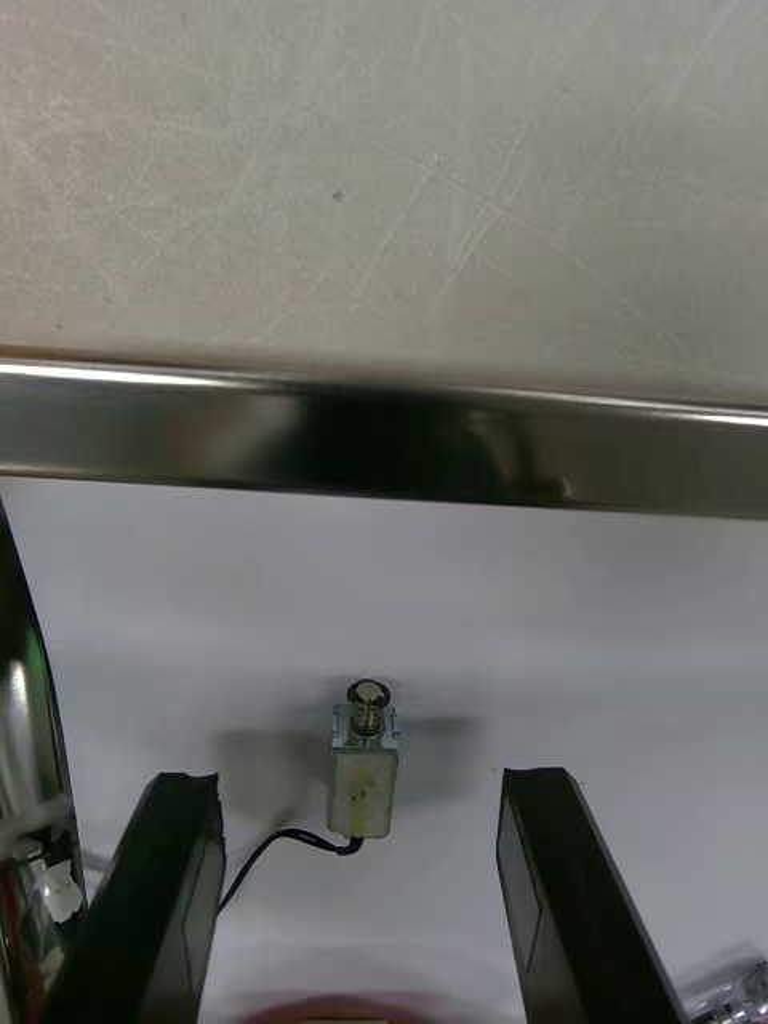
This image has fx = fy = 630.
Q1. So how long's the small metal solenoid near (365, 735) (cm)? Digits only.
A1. 3

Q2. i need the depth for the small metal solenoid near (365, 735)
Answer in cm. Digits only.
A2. 10

